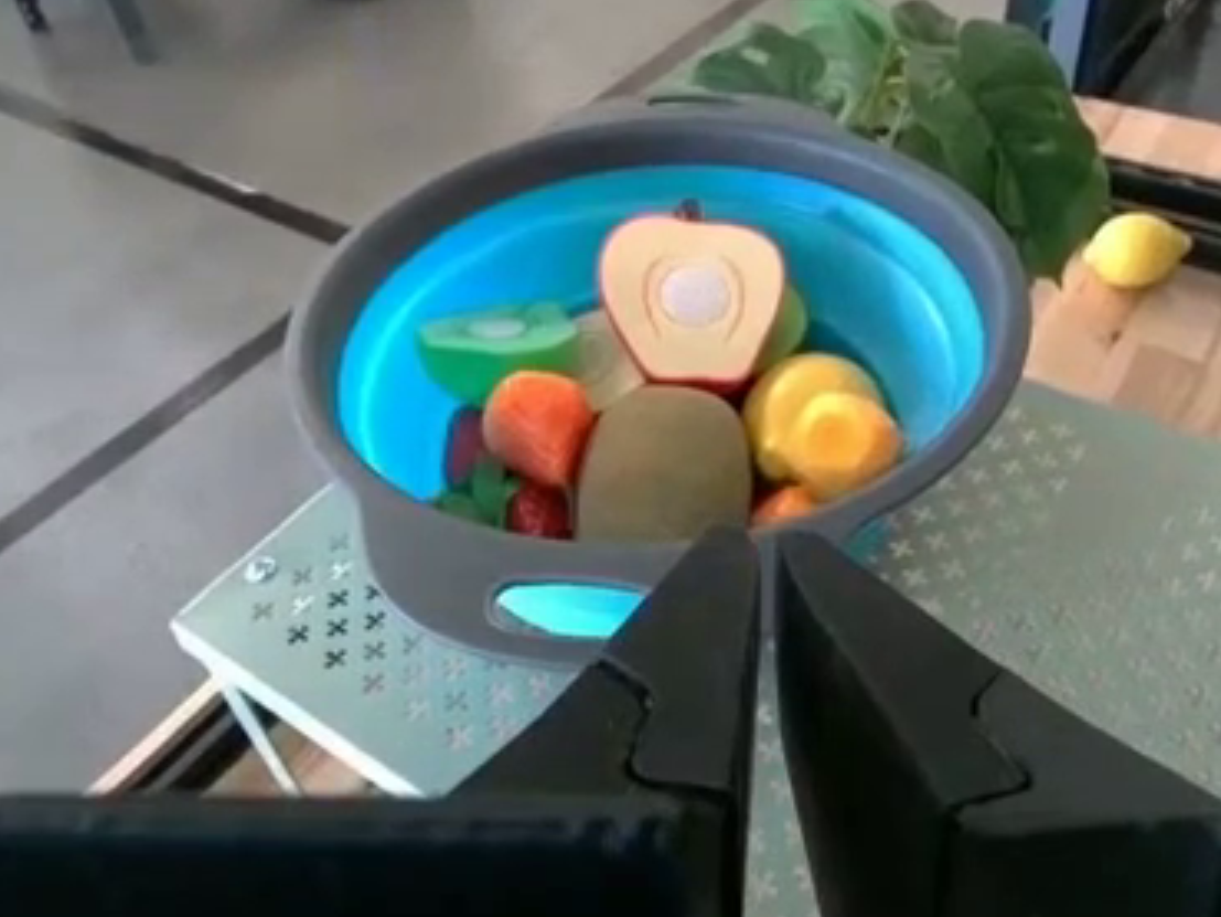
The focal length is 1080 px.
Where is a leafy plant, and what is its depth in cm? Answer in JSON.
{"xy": [941, 84], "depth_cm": 40.8}
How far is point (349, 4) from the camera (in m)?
3.411
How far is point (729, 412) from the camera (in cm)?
30.8
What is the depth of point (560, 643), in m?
0.210
